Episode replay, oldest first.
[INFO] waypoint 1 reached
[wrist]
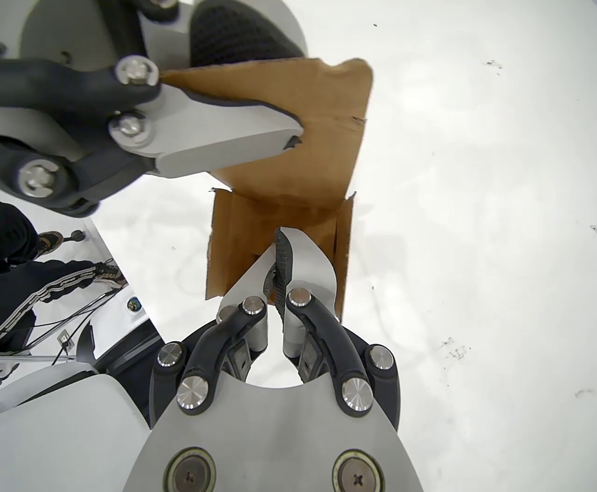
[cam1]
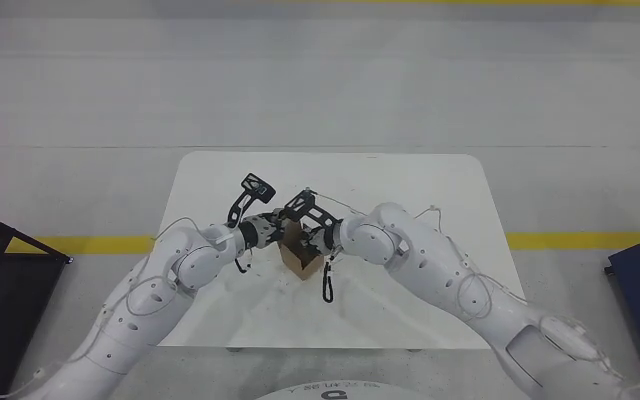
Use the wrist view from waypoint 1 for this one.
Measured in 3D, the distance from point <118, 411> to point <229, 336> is 35 centimeters.
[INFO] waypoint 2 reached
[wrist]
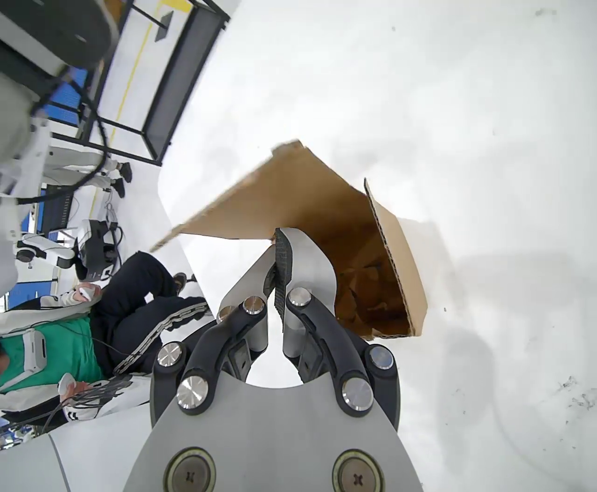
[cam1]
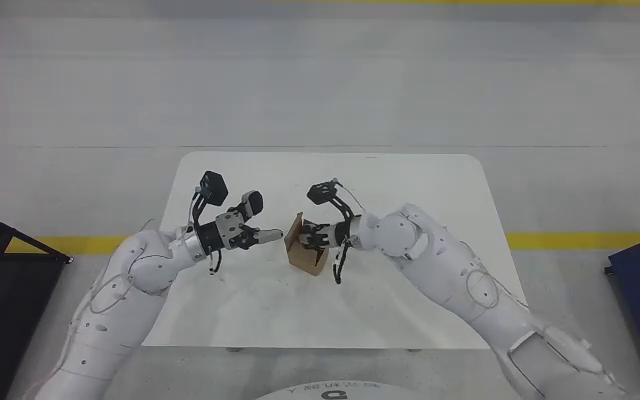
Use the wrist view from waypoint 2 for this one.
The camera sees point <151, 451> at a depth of 5 centimeters.
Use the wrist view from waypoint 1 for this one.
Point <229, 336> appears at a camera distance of 7 centimeters.
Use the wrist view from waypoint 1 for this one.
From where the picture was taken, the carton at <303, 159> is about 10 centimeters away.
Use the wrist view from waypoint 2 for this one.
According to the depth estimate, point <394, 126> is 19 centimeters from the camera.
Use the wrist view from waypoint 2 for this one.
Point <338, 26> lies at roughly 22 centimeters from the camera.
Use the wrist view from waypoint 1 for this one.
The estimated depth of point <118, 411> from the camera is 30 centimeters.
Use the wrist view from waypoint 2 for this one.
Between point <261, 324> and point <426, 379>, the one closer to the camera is point <261, 324>.
